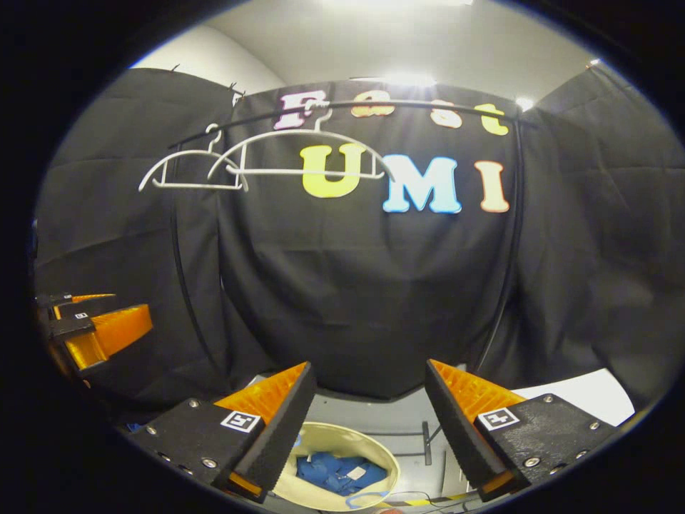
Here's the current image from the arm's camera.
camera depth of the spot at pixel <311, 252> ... 1054 mm
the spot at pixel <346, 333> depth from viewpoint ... 1023 mm
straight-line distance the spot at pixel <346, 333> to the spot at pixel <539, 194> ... 1167 mm
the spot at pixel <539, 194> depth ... 695 mm
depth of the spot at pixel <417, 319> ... 964 mm
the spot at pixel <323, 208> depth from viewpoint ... 1028 mm
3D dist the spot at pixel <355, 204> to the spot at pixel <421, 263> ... 419 mm
